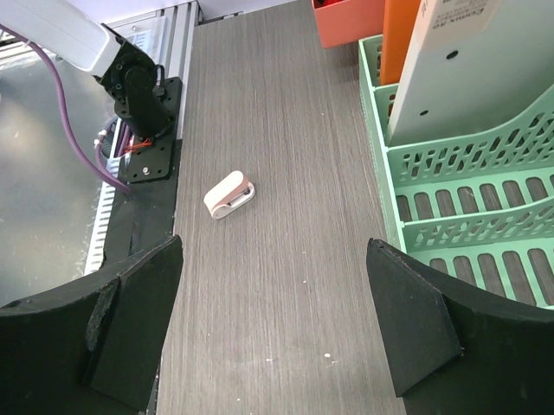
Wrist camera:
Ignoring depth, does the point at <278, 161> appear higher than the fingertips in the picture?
yes
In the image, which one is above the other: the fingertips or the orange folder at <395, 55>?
the orange folder at <395, 55>
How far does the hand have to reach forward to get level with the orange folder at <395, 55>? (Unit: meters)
0.247
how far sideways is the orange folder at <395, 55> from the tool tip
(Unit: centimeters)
right 11.7
